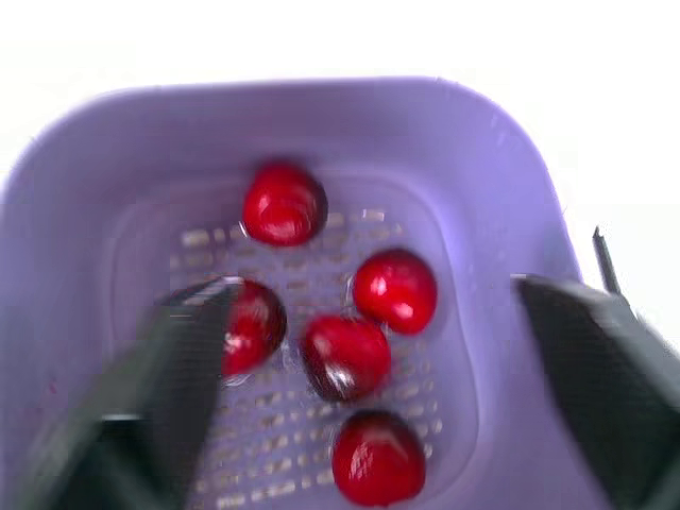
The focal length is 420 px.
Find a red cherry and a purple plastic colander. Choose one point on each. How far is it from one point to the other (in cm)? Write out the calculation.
Red cherry: at (378, 457), depth ≈ 13.7 cm
Purple plastic colander: at (121, 213), depth ≈ 14.2 cm
Gap across the image ≈ 12.0 cm
Depth gap = 14.2 − 13.7 = 0.5 cm
Distance = √(gap across the image² + depth gap²) = √(12.0² + 0.5²) = 12.0 cm
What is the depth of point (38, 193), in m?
0.103
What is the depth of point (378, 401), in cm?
15.8
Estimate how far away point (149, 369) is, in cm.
6.1
